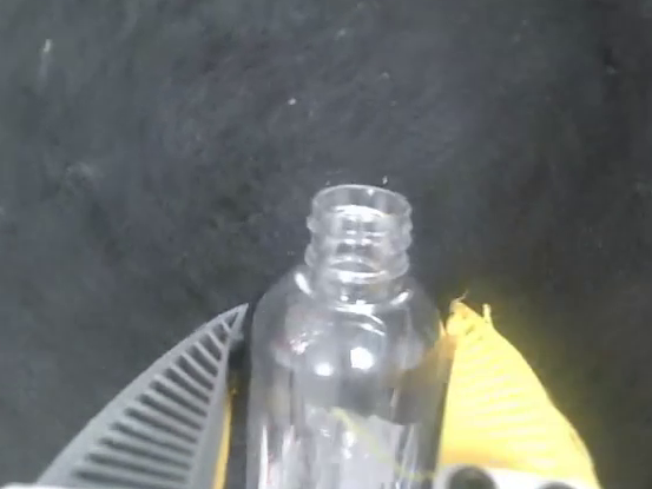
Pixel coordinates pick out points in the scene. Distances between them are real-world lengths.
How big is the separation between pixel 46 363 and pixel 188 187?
6.2cm

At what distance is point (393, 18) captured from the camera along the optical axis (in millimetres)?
107

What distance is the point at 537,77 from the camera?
112mm

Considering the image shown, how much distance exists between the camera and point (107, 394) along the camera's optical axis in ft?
0.469

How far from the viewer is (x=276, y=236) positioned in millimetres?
126

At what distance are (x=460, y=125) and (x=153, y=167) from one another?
6.7 centimetres

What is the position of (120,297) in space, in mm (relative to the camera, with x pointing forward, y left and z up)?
(131, 50, -13)

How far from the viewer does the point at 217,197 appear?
12.2 cm

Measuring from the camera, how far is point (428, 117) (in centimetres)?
11.5

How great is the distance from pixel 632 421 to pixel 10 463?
6.97 inches

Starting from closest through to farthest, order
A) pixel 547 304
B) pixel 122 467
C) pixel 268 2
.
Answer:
pixel 122 467, pixel 268 2, pixel 547 304

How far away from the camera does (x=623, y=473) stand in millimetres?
162

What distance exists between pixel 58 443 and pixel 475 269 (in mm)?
123

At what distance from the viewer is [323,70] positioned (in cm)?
11.1

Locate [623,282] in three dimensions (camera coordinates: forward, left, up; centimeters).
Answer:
(13.3, -7.3, -0.9)

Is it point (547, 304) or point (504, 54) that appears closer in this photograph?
point (504, 54)

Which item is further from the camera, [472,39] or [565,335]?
[565,335]
